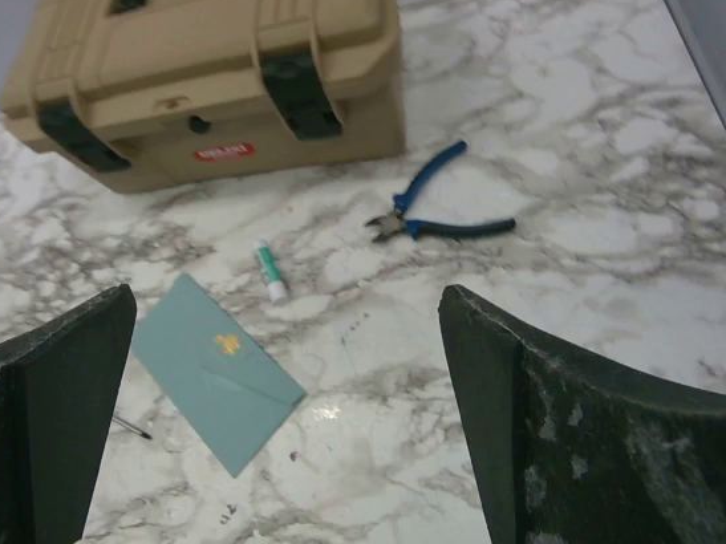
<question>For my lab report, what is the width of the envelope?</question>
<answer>110 millimetres</answer>
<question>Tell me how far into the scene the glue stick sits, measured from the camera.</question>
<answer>594 millimetres</answer>
